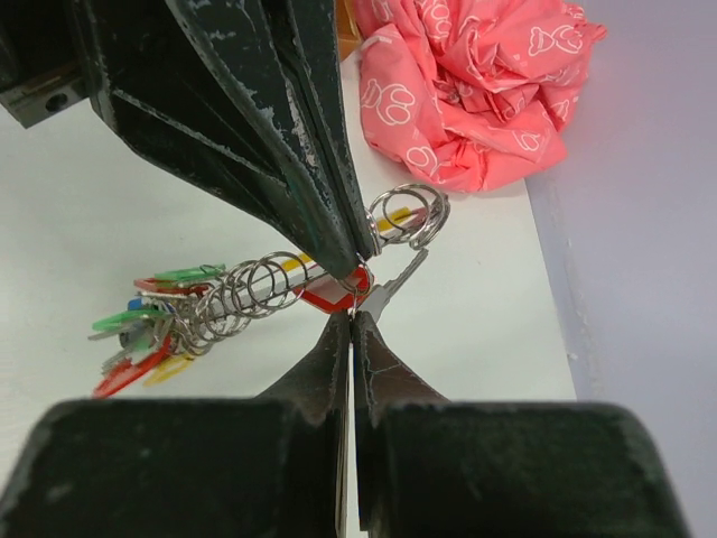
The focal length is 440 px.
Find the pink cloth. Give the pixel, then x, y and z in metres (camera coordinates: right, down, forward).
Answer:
[471,90], at (0.133, -0.212, 0.512)

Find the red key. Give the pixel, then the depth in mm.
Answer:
(334,295), 152 mm

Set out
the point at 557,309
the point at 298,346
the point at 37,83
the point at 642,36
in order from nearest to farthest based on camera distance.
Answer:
the point at 37,83 → the point at 298,346 → the point at 642,36 → the point at 557,309

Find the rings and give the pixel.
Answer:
(247, 289)

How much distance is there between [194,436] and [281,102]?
0.265 ft

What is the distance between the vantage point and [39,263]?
0.883 feet

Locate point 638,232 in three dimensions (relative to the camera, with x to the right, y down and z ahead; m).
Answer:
(0.361, -0.049, 0.559)

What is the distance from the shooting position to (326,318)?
39.1 centimetres

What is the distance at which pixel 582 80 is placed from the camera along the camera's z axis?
1.848ft

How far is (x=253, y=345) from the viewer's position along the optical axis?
0.345m

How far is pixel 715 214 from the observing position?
493mm

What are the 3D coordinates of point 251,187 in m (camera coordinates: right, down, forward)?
(-0.032, -0.025, 0.130)

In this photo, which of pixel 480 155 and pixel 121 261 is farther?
pixel 480 155

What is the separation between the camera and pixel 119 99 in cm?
11.0

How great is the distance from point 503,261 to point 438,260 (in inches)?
4.91

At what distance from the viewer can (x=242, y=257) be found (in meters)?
0.352

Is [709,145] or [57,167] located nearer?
[57,167]

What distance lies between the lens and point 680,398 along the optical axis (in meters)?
0.546

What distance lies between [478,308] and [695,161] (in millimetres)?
301

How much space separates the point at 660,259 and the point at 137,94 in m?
0.615
